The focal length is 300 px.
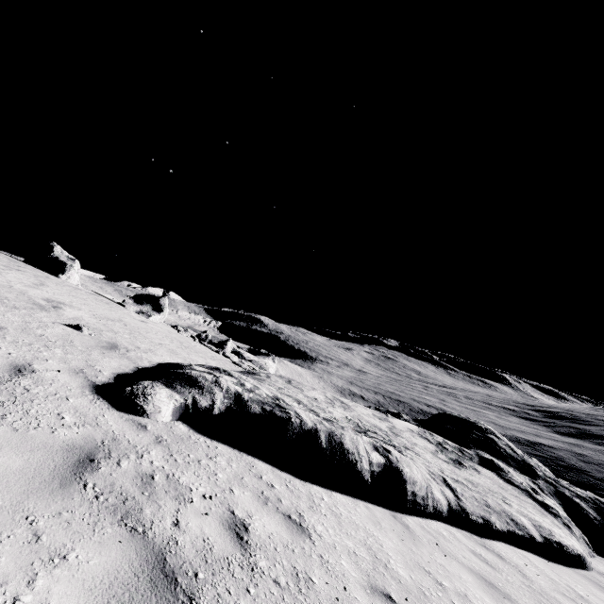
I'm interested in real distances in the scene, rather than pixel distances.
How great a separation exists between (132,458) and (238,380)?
390cm

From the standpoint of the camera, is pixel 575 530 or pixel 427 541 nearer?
pixel 427 541

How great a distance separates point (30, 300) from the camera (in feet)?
29.5

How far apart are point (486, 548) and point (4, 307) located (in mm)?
12759

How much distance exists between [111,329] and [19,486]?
349 inches

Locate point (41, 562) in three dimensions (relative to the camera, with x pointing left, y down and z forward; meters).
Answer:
(1.95, 1.94, 2.26)

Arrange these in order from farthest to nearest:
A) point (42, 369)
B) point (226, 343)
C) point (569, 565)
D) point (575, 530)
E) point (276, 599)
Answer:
point (226, 343)
point (575, 530)
point (569, 565)
point (42, 369)
point (276, 599)

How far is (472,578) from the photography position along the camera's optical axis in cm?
523

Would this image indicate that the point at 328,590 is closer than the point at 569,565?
Yes

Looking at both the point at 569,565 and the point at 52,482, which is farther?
the point at 569,565

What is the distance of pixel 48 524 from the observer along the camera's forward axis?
2.56 meters

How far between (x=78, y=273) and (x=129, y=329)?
12.8m

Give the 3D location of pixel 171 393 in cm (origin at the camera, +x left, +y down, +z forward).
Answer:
(258, 180, 596)

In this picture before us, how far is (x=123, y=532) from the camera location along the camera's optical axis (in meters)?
2.84

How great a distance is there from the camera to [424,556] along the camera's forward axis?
520 cm

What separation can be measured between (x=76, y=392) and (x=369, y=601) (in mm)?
5116

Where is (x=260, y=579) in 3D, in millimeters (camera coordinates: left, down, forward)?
(428, 2831, 3076)

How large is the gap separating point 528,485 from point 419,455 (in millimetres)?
6930

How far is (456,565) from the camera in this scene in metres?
5.43

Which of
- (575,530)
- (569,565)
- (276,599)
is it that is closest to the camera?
(276,599)

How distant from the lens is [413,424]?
18062 millimetres

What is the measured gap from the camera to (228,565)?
306 cm

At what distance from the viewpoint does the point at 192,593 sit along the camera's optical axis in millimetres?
2602
